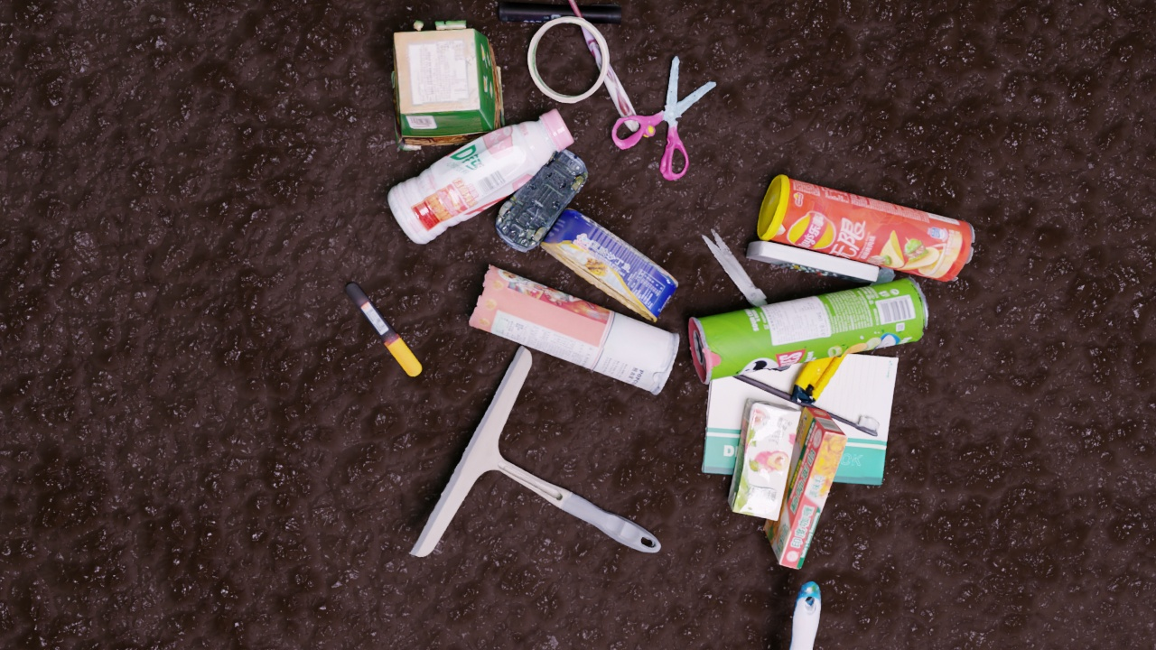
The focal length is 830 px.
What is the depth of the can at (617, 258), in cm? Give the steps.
Edge pixels: (552, 225), (667, 302)
Physical span parallel to the image plane ≈ 14.7 cm
Apparent span = √((667 - 552)² + (302 - 225)²) = 138 px
Depth = focal length · physical span / apparent span = 830 · 14.7 / 138 = 88.4 cm
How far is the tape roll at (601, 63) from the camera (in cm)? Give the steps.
Edge pixels: (568, 16), (568, 104)
Physical span parallel to the image plane ≈ 9.2 cm
Apparent span = 104 - 16 = 88 px
Depth = focal length · physical span / apparent span = 830 · 9.2 / 88 = 86.8 cm
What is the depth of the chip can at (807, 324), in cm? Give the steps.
Edge pixels: (690, 353), (928, 308)
Physical span parallel to the image plane ≈ 25.3 cm
Apparent span = √((928 - 690)² + (353 - 308)²) = 242 px
Depth = focal length · physical span / apparent span = 830 · 25.3 / 242 = 86.8 cm
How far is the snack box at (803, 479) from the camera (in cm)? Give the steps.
Edge pixels: (828, 414), (779, 565)
Physical span parallel to the image plane ≈ 17.1 cm
Apparent span = √((828 - 779)² + (565 - 414)²) = 159 px
Depth = focal length · physical span / apparent span = 830 · 17.1 / 159 = 89.3 cm
